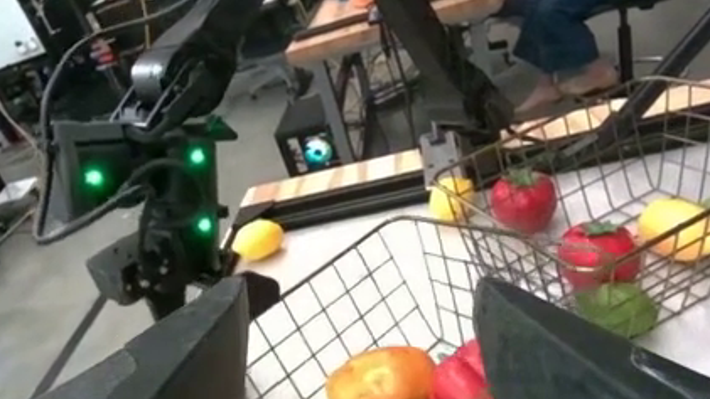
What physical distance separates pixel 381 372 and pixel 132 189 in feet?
0.77

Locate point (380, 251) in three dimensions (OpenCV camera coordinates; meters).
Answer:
(0.030, 0.066, 0.693)

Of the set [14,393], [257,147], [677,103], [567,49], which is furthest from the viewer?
[257,147]

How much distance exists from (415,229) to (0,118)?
5037 mm

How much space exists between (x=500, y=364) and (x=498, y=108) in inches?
25.27

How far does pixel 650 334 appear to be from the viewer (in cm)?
47.2

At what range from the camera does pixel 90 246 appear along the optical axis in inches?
116.37

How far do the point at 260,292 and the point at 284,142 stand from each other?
187.8 centimetres

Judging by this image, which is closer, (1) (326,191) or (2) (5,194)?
(1) (326,191)

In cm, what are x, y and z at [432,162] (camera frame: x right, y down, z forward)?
(11.0, -5.3, 80.8)

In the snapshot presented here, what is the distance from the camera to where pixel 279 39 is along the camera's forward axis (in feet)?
12.25

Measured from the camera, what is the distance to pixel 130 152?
1.344ft

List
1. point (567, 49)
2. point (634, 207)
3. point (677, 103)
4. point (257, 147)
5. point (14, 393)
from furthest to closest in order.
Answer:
point (257, 147), point (567, 49), point (14, 393), point (677, 103), point (634, 207)

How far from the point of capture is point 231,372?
0.289ft

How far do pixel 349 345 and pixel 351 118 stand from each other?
7.054 feet

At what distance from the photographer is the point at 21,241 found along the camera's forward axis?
130.12 inches

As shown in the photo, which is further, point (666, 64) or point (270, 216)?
point (270, 216)

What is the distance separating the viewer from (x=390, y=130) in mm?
2761

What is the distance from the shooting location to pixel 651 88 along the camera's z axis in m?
0.67

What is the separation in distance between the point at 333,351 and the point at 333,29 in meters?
1.70

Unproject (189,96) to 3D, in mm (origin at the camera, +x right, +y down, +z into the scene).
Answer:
(-130, -80, 419)

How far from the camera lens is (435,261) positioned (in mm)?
643

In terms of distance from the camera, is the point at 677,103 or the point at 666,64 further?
the point at 677,103
